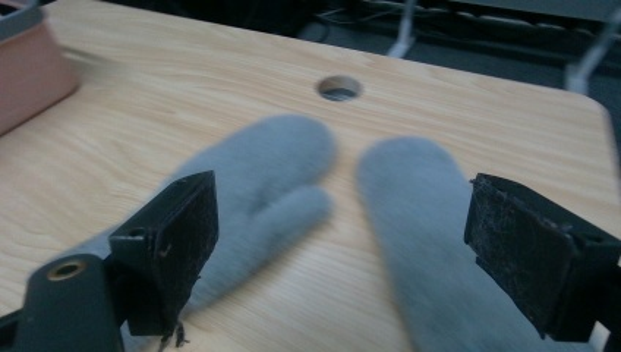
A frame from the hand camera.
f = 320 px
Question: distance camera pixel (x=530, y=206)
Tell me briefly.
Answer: Approximately 7.4 cm.

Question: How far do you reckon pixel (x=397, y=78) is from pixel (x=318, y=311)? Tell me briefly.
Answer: ~27.0 cm

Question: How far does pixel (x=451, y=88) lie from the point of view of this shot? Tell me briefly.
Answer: Maybe 34.0 cm.

